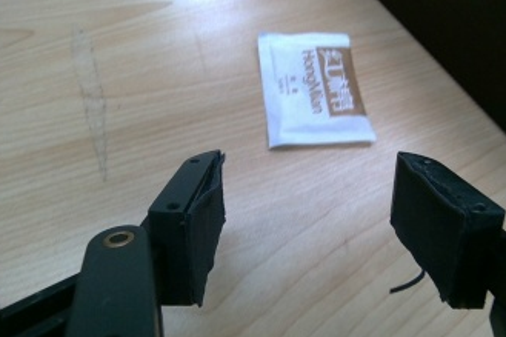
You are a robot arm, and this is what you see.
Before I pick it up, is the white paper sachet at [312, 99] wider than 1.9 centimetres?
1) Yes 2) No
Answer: 1
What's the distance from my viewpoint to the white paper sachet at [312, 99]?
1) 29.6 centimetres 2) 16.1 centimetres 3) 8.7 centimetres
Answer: 2
